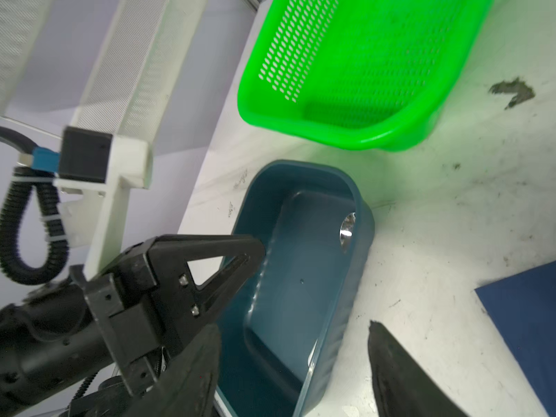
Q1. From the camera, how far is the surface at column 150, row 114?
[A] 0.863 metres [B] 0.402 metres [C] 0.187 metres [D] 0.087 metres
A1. [B]

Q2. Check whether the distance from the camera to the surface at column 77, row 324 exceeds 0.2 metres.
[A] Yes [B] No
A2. [B]

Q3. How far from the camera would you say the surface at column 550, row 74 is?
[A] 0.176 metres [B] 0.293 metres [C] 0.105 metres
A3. [A]

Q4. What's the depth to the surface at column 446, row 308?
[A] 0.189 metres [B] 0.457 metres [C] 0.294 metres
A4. [A]

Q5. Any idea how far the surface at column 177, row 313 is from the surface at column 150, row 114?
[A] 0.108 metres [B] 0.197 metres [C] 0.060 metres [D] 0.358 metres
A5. [D]

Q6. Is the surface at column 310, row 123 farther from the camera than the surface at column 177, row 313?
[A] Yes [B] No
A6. [A]

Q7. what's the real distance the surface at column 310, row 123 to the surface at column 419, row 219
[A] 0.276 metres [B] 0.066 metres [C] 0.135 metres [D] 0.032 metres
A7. [C]

